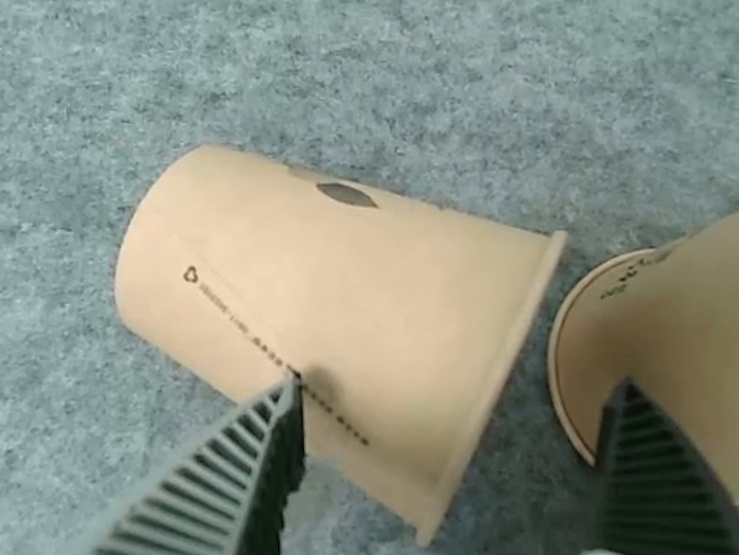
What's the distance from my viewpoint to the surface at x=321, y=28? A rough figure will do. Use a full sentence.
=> The z-distance from the camera to the surface at x=321, y=28 is 0.20 m.
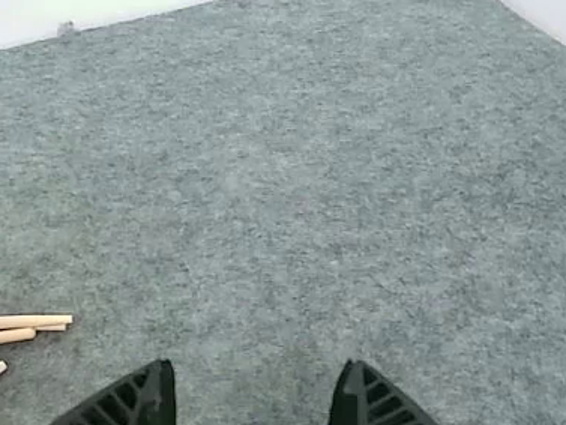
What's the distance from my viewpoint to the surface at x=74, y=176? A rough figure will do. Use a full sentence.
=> The z-distance from the camera to the surface at x=74, y=176 is 0.35 m.
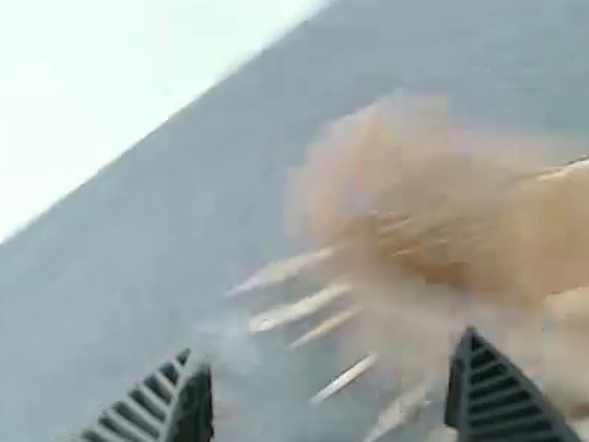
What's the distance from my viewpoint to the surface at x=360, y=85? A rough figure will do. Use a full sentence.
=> The z-distance from the camera to the surface at x=360, y=85 is 0.43 m.
